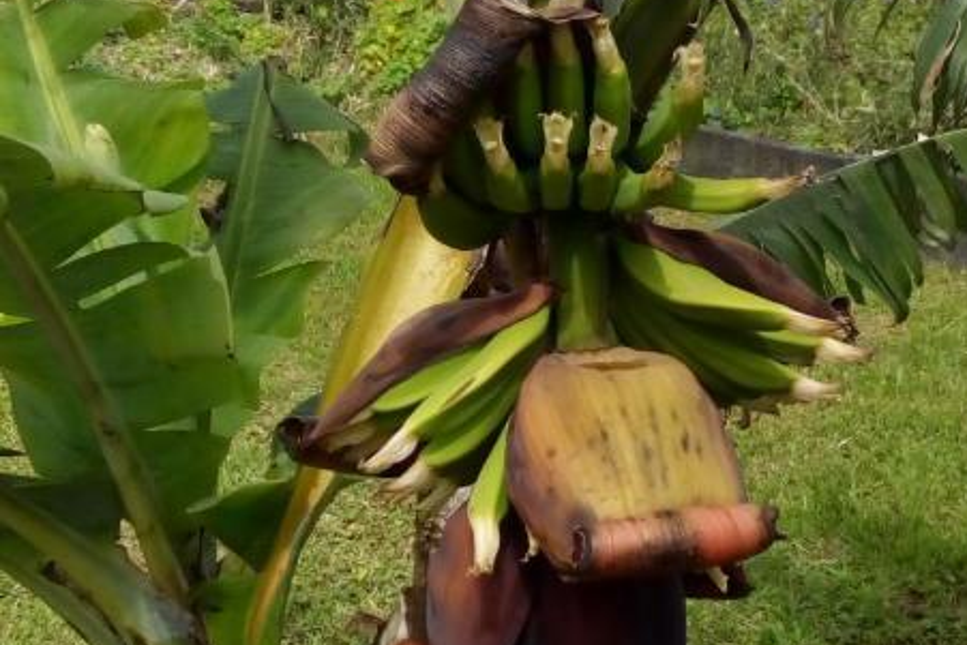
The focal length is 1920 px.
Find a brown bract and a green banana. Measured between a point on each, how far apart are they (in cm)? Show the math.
Brown bract: at (399, 365), depth ≈ 120.7 cm
Green banana: at (708, 292), depth ≈ 121.7 cm
Difference across the image ≈ 20.0 cm
Depth difference = 121.7 - 120.7 = 1.0 cm
Distance = √(difference across the image² + depth difference²) = √(20.0² + 1.0²) = 20.0 cm
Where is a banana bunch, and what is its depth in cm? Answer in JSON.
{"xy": [577, 142], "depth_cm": 123.6}
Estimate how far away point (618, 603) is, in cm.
118.7
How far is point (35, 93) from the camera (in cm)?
162.1
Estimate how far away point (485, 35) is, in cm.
114.3
